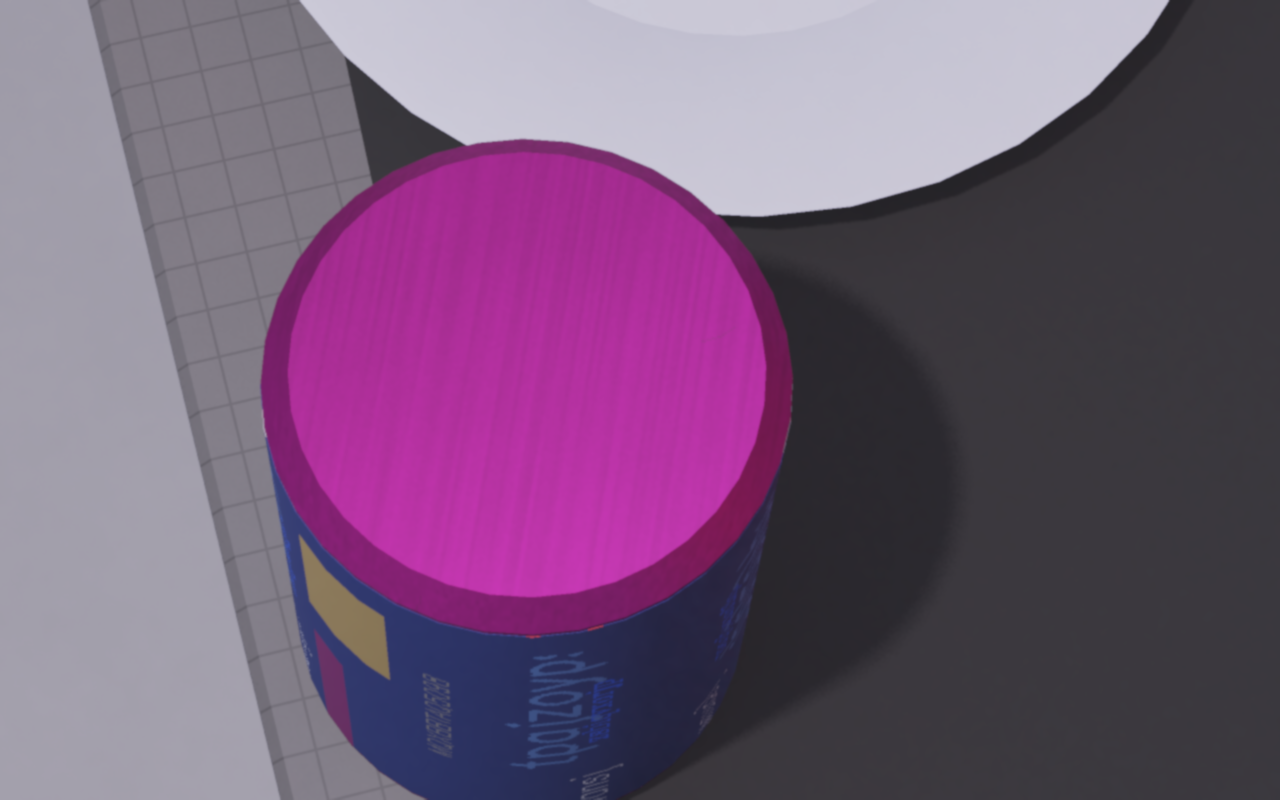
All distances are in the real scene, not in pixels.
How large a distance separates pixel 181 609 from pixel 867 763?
2.393 ft

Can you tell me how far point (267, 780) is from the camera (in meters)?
1.261

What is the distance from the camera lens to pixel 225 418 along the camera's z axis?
60.0cm

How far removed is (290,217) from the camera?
0.614 m

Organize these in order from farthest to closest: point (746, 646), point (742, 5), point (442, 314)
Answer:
1. point (742, 5)
2. point (746, 646)
3. point (442, 314)

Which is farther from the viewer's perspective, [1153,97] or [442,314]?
[1153,97]

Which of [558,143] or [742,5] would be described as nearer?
[558,143]

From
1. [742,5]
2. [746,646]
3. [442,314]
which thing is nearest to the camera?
[442,314]

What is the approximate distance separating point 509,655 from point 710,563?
0.101ft

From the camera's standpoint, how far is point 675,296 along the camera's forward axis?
492 millimetres

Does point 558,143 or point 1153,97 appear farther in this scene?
point 1153,97

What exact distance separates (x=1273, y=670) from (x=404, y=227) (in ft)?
0.601

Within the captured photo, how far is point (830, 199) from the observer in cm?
60.3

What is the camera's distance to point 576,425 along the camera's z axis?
0.484 meters

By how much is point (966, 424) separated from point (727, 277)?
0.399 ft

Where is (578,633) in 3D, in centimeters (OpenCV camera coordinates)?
(-0.8, 3.2, 47.9)

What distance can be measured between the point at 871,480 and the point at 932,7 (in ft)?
0.287

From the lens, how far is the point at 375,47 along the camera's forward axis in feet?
2.004

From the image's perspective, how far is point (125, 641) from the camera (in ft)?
4.191

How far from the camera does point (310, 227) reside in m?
0.613

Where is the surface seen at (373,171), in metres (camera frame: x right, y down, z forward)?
(-0.047, -0.040, 0.618)

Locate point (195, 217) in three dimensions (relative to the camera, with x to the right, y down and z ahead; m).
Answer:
(-0.077, -0.032, 0.613)
